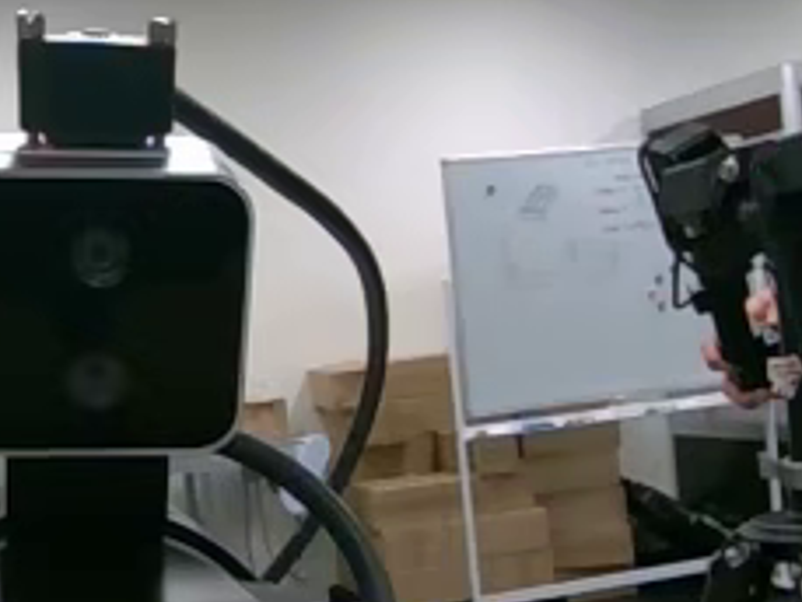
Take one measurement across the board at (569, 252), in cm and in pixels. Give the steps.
Physical size ≈ 89.1 cm
Edge pixels: (557, 153), (588, 406)
Size in the image = sqrt((588 - 557)^2 + (406 - 153)^2) = 255 px
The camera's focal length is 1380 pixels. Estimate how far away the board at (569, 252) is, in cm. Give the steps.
Distance = focal length * physical size / size in the image = 1380 * 89.1 / 255 = 482.2 cm
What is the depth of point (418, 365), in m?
4.960
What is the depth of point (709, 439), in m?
5.176
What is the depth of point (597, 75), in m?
5.601
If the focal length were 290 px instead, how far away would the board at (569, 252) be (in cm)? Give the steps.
Distance = focal length * physical size / size in the image = 290 * 89.1 / 255 = 101.3 cm
